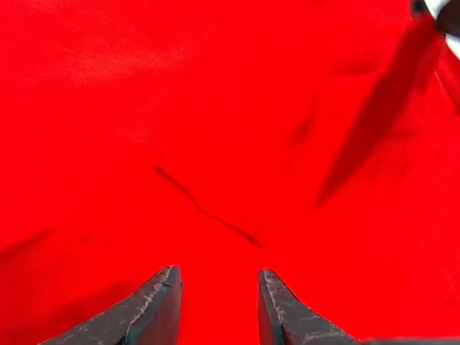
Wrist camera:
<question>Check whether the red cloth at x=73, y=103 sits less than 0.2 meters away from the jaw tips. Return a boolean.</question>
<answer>true</answer>
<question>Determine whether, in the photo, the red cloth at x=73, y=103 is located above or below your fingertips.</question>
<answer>above</answer>
